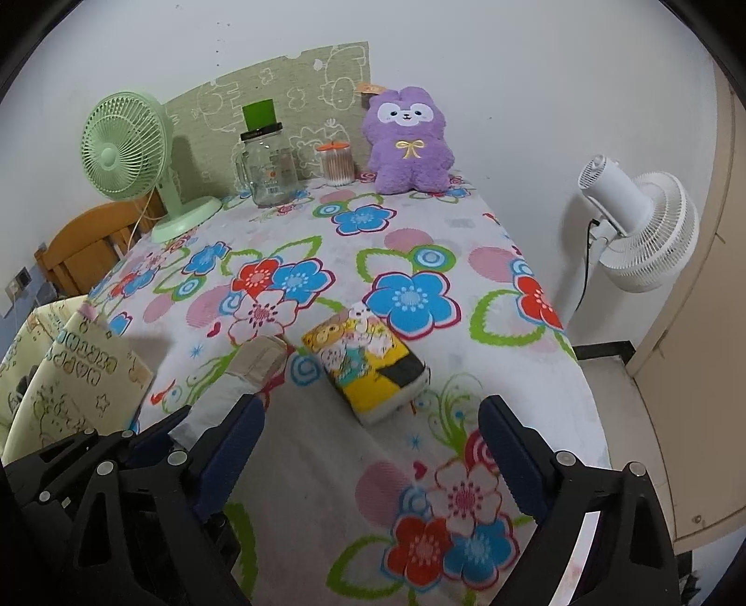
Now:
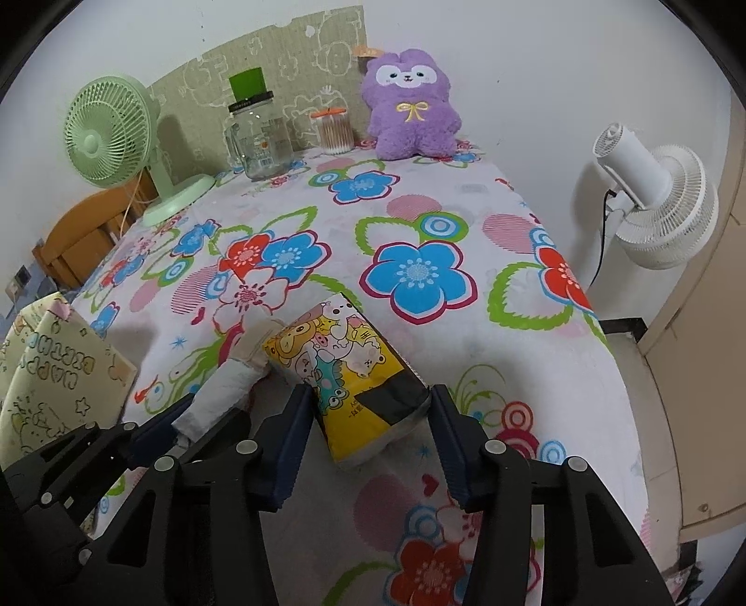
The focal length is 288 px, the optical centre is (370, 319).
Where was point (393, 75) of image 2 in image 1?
[393, 113]
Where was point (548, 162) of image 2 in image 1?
[536, 194]
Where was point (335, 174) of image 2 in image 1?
[337, 206]
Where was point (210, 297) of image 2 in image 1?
[225, 313]
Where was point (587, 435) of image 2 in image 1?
[555, 432]
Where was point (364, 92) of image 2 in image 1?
[366, 129]
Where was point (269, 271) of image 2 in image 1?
[280, 292]
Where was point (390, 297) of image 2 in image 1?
[386, 318]
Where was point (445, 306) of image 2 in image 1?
[433, 326]
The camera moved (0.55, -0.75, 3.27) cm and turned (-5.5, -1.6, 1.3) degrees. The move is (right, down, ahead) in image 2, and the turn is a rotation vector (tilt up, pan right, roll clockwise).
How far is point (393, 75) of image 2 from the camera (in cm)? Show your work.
Match in image 1: (393, 113)
Lens distortion: too large to triangulate
Estimated depth ≈ 30.9 cm
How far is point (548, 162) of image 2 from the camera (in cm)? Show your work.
Match in image 1: (536, 194)
Lens distortion: too large to triangulate
Estimated depth ≈ 45.6 cm
